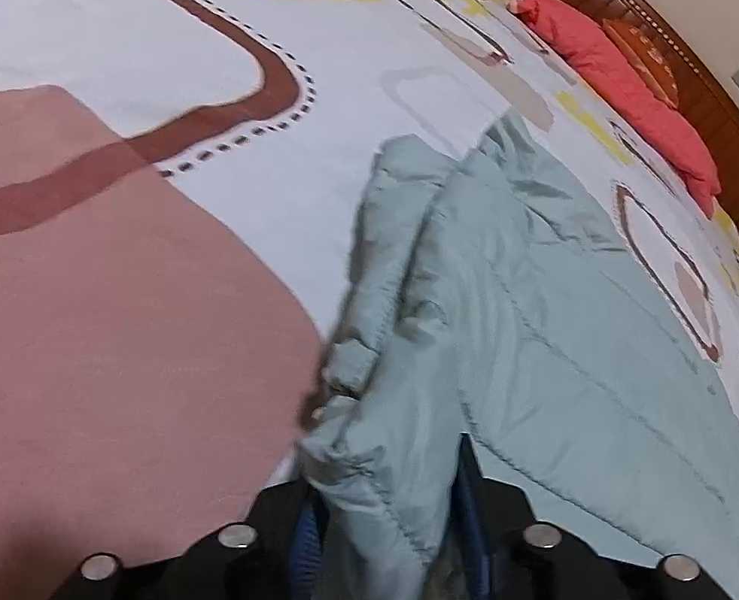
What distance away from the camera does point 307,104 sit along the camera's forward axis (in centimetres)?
24.5

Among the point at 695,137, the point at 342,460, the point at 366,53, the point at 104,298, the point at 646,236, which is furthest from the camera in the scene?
the point at 695,137

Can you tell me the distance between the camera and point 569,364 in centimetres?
19.1

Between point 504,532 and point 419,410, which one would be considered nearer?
point 504,532

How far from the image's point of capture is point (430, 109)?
0.333m

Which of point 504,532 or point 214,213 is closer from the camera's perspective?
point 504,532

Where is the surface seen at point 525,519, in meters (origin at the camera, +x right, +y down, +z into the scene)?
(0.030, 0.043, 0.079)

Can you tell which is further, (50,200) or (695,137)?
(695,137)

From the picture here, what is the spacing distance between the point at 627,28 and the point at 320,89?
147.1 centimetres

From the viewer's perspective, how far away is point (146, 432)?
113 millimetres

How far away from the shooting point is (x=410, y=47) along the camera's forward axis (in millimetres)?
399

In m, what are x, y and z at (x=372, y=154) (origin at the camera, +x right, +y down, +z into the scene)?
(0.001, -0.082, 0.251)

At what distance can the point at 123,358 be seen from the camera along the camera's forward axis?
0.121 meters

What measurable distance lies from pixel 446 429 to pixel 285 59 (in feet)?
0.814

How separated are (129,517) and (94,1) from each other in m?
0.278

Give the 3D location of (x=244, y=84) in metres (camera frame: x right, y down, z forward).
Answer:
(-0.068, -0.117, 0.224)

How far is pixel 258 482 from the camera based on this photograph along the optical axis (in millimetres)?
124

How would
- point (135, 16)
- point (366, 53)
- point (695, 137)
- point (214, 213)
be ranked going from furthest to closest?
point (695, 137), point (366, 53), point (135, 16), point (214, 213)

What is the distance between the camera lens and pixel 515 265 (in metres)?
0.207

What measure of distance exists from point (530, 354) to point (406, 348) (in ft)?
0.241

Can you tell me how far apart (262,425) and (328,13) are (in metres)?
0.354

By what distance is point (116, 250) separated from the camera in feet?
0.452

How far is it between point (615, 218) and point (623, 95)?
980 mm
